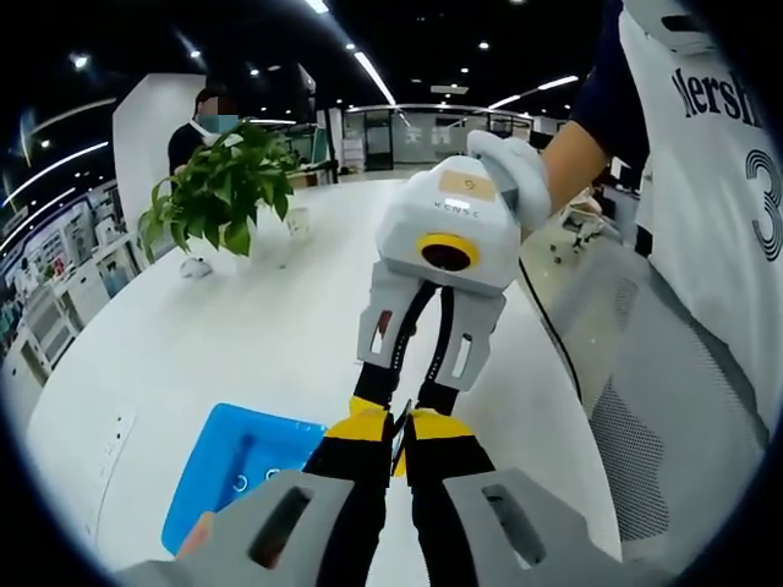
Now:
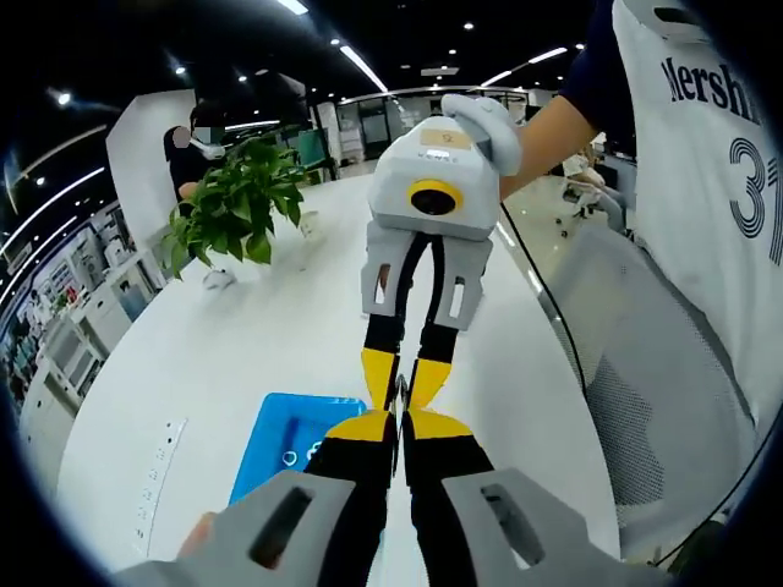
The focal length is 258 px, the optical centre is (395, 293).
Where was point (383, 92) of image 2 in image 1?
[391, 104]
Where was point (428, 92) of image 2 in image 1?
[435, 109]
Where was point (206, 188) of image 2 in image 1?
[192, 167]
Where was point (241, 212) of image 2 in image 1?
[223, 193]
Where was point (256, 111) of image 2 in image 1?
[263, 108]
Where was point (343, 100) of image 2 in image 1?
[350, 108]
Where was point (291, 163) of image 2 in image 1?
[286, 151]
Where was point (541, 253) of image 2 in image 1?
[533, 279]
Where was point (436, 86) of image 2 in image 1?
[443, 104]
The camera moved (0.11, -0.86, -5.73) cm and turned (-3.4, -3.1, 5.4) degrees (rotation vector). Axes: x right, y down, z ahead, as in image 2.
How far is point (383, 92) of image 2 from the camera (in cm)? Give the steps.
Match in image 1: (391, 104)
Lens distortion: too large to triangulate
Estimated depth ≈ 473.5 cm
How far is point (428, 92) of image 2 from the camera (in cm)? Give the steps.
Match in image 1: (435, 109)
Lens distortion: too large to triangulate
Estimated depth ≈ 468.1 cm
